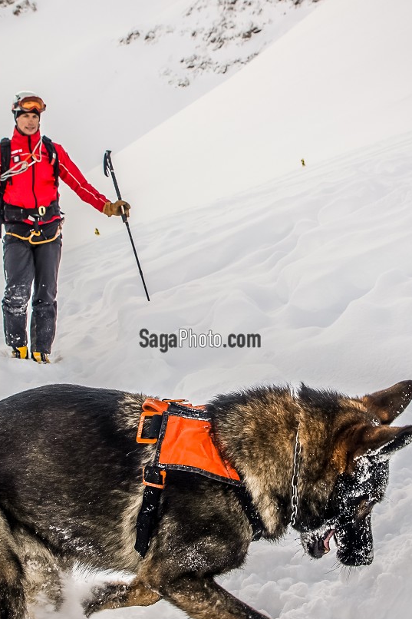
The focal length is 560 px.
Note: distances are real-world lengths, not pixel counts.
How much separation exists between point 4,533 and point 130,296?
5.22 meters

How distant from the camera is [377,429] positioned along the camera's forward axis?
266cm

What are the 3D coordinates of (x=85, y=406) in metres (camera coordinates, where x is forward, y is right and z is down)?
(3.06, -0.67, 0.55)

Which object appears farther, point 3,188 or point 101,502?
point 3,188

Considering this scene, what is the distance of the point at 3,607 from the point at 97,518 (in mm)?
601

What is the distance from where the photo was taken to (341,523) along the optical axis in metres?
2.99

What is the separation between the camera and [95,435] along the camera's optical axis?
2.93 m

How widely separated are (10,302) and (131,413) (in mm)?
4005

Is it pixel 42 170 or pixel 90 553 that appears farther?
pixel 42 170

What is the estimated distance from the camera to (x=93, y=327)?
24.1 feet

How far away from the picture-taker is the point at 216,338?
601 centimetres

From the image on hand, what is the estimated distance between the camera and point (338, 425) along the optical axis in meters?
2.97

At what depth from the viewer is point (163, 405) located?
10.5ft

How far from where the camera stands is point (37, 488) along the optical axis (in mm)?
2765

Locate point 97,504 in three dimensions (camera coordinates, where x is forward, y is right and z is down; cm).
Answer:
(284, -57, 102)

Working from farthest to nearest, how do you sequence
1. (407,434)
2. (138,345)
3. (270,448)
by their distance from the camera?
1. (138,345)
2. (270,448)
3. (407,434)

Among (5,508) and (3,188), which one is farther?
(3,188)

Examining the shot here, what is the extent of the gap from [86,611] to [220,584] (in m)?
0.90

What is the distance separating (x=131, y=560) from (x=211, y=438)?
0.77m

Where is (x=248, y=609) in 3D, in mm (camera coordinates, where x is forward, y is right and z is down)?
(2762, 215, 1538)

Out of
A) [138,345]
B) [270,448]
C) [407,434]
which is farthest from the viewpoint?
[138,345]

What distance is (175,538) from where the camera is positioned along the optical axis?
2.77 m

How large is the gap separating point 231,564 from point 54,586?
45.5 inches
